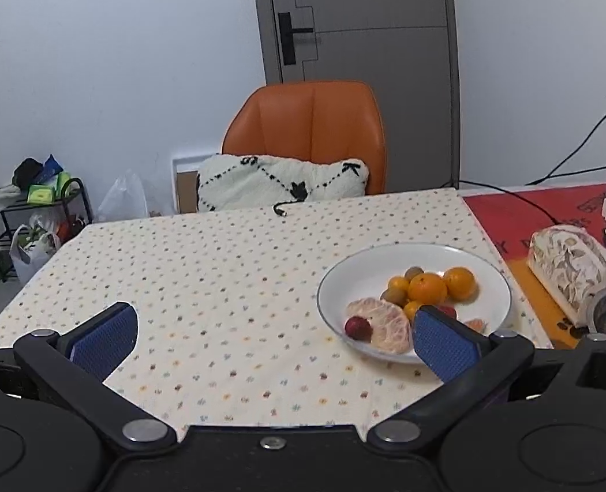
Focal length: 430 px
**Question:** What's the distance to the surface at (455,162) from the camera position, in metres? Number only.
**Answer:** 2.03

**Question:** What is the depth value of the surface at (407,129), in metres? Number only.
**Answer:** 1.95

**Question:** I want the one farther from the camera, the surface at (517,86) or the surface at (566,115).
**Answer:** surface at (517,86)

